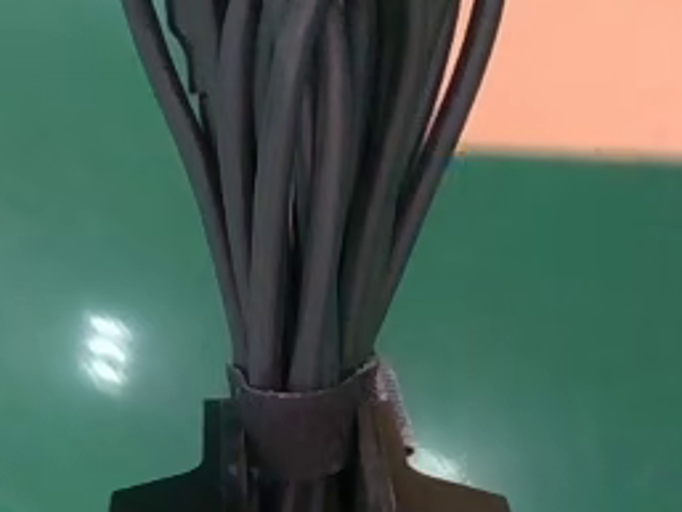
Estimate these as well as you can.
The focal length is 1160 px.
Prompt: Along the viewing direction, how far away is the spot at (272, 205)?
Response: Approx. 14.3cm.

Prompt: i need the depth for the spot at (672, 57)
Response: Approx. 37.3cm.

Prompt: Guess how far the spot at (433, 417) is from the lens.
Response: Approx. 49.3cm.

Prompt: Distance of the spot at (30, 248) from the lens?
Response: Approx. 70.4cm.

